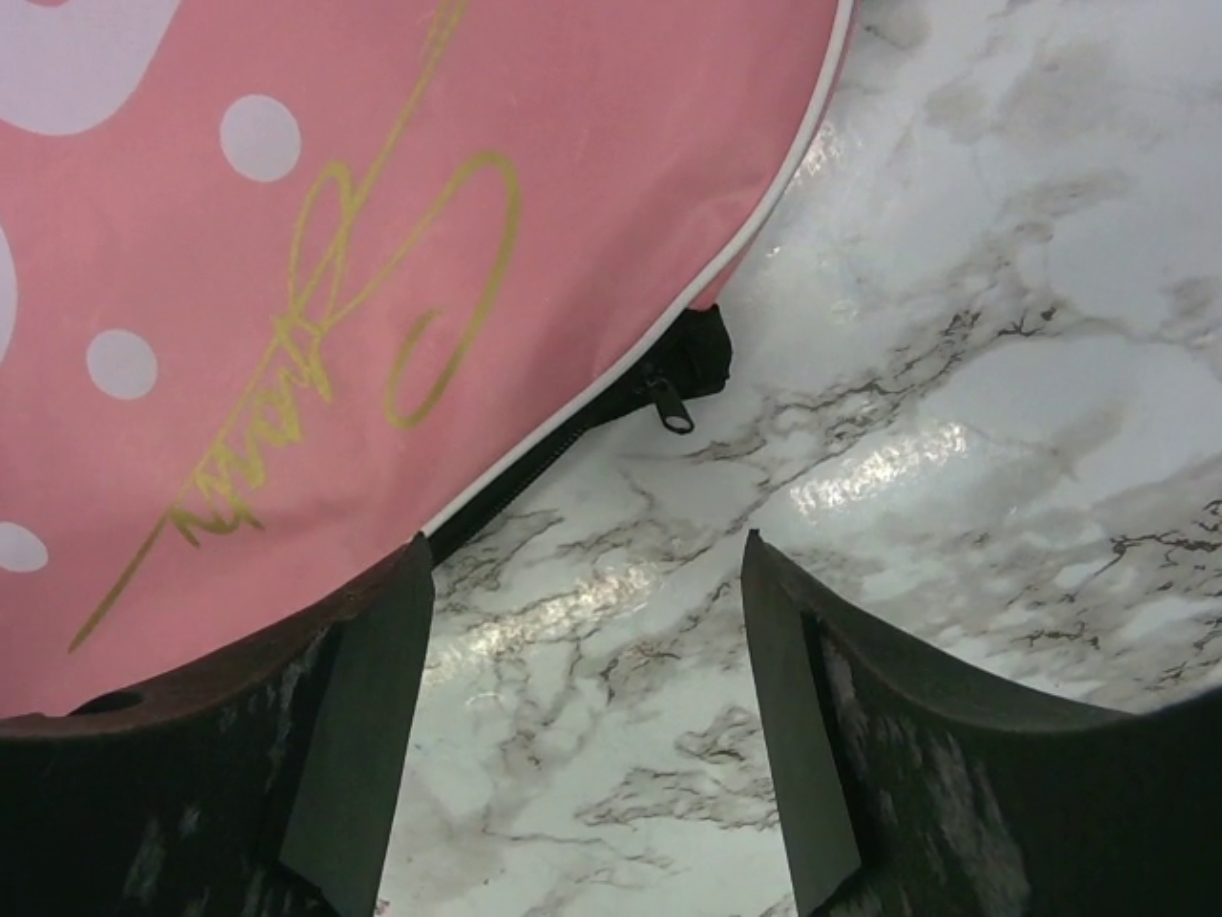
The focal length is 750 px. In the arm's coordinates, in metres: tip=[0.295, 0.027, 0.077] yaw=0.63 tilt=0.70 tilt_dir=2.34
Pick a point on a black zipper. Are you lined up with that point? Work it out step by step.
Black zipper: at (684, 367)
Where the gripper would land if lowered vertically: (621, 491)
Offset right in the image ≈ 0.018 m
Offset up in the image ≈ 0.035 m
Image right, in the arm's axes = (cos(yaw), sin(yaw)) = (cos(0.63), sin(0.63)) = (0.808, 0.589)
Image up, in the arm's axes = (-sin(yaw), cos(yaw)) = (-0.589, 0.808)
Move = offset right × image right + offset up × image up = 0.018 × (0.808, 0.589) + 0.035 × (-0.589, 0.808) = (-0.006, 0.039) m
Goal = tip + move = (0.295, 0.027) + (-0.006, 0.039) = (0.289, 0.066) m
Length of the move = √((-0.006)² + 0.039²) = 0.039 m
Lined up (within 0.02 m)? 0.039 ≥ 0.02, so no
